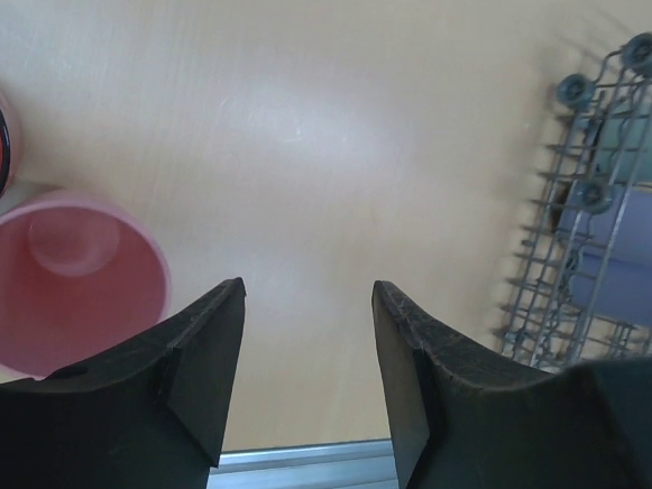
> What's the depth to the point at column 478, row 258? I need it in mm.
435 millimeters
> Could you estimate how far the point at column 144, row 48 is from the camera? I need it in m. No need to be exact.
0.26 meters
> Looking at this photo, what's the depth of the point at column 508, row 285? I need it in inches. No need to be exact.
18 inches
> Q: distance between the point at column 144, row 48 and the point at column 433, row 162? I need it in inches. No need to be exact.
9 inches
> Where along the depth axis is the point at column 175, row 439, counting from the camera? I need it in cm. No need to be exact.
9 centimeters
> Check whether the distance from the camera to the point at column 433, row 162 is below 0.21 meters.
No
